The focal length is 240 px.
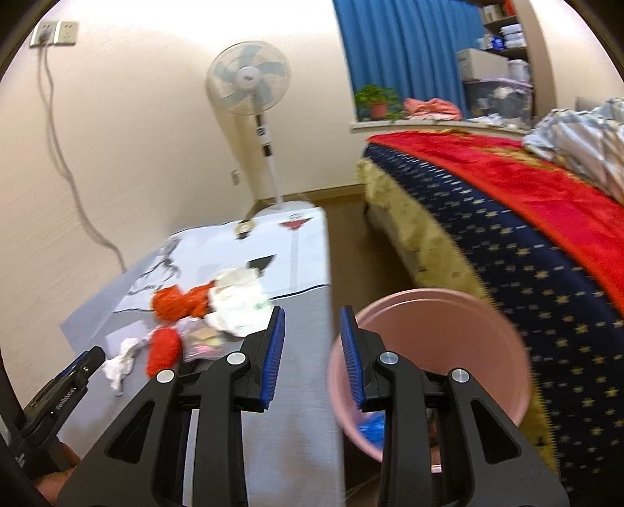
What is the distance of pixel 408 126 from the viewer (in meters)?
1.38

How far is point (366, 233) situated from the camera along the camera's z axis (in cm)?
124.3

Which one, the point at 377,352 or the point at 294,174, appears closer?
the point at 377,352

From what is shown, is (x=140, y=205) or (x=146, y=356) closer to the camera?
(x=146, y=356)

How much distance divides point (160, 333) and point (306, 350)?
0.661 feet

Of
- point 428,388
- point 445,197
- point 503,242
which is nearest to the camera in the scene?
point 428,388

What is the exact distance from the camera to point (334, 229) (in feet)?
4.31

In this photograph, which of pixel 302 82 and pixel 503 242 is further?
pixel 302 82

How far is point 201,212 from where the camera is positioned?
0.90 meters

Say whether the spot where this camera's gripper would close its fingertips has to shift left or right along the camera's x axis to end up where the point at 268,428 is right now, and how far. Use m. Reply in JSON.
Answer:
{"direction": "left", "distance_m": 0.044}

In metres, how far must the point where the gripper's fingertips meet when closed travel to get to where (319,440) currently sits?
0.14

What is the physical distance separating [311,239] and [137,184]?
516 mm

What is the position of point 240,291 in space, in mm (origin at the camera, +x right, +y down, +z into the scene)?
(-114, 57, 373)

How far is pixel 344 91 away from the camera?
127.4 cm

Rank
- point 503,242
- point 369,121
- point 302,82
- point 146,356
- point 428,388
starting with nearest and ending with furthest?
point 428,388, point 503,242, point 146,356, point 302,82, point 369,121

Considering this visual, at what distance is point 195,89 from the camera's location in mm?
830

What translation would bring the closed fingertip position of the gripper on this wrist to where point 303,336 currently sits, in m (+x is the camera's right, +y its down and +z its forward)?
(-0.012, 0.064, 0.158)

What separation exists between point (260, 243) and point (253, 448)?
1.362 ft

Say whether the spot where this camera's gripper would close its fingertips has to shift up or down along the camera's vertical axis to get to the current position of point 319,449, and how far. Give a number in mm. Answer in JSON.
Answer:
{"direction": "down", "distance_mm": 139}

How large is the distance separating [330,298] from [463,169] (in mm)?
347

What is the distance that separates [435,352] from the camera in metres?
0.34

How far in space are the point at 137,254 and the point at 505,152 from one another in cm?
111.9

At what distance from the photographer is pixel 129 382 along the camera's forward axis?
24.0 centimetres

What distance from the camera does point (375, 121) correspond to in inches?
54.65

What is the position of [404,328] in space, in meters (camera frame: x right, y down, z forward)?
(0.140, 0.109, 0.332)

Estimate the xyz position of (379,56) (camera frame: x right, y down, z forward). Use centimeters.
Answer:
(62.0, -183.2, 156.1)

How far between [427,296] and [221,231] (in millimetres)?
519
